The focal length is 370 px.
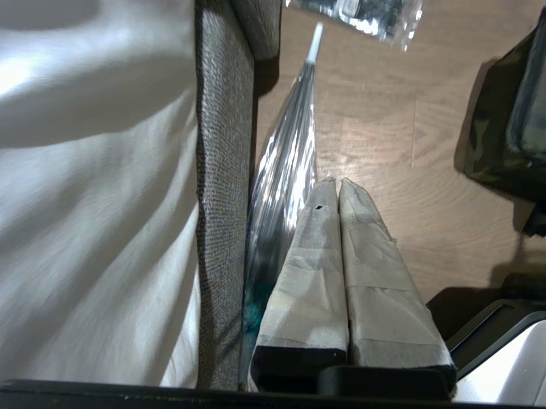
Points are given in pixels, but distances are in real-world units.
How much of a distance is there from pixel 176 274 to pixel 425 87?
535 mm

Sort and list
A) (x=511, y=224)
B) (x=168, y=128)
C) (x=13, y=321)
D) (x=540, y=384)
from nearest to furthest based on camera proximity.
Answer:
1. (x=13, y=321)
2. (x=168, y=128)
3. (x=540, y=384)
4. (x=511, y=224)

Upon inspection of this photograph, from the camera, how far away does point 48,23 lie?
137 mm

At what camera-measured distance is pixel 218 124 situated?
34.1 centimetres

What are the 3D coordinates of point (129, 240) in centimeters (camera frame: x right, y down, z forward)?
(-7.5, 1.9, 19.9)

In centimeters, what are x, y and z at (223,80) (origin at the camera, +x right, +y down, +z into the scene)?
(-4.6, -11.5, 34.8)

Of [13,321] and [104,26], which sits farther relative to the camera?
[104,26]

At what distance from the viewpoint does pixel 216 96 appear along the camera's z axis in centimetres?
33.3

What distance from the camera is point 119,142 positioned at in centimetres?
18.7

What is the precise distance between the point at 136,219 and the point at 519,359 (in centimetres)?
37.9

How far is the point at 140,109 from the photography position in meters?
0.21

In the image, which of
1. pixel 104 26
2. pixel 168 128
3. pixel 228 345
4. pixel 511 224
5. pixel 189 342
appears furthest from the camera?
pixel 511 224

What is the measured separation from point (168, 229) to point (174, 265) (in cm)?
2.8

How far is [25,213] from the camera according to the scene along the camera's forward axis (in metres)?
0.13

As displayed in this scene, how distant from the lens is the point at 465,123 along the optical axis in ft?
1.97

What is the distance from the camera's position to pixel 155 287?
0.764 feet

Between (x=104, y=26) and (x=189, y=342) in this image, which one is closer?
(x=104, y=26)

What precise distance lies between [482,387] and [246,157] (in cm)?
37.3

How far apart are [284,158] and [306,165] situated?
38mm

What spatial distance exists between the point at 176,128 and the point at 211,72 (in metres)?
0.10

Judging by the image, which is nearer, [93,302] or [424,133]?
[93,302]

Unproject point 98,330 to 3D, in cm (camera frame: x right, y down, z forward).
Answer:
(-8.4, 6.1, 18.2)

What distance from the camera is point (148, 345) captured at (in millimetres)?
217
